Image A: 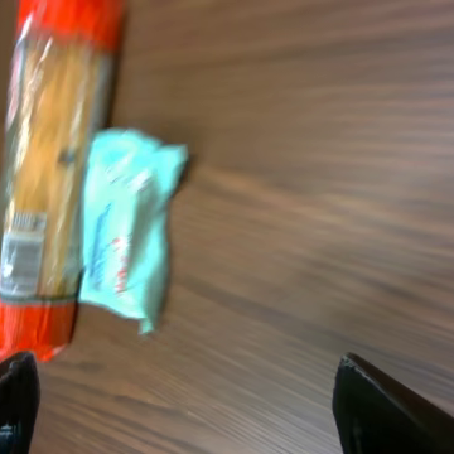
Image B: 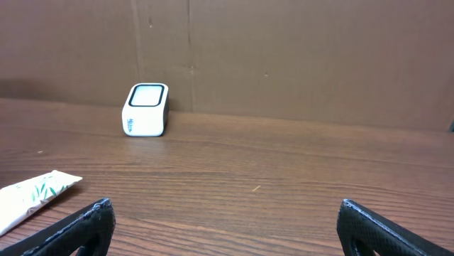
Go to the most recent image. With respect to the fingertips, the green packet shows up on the left side of the frame.
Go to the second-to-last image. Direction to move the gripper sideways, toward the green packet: left.
